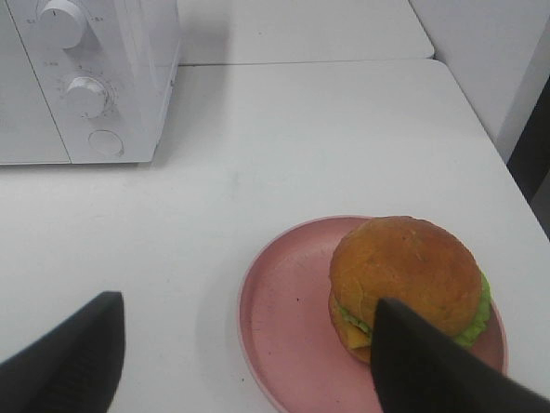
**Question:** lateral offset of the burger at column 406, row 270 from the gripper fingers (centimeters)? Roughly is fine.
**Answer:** 10 centimeters to the right.

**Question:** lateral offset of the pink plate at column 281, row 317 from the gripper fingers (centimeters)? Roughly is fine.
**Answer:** 3 centimeters to the right.

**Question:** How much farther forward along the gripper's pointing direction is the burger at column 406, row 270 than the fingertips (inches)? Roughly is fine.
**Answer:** 6 inches.

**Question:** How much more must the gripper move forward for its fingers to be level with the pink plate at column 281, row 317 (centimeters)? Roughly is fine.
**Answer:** 23 centimeters.

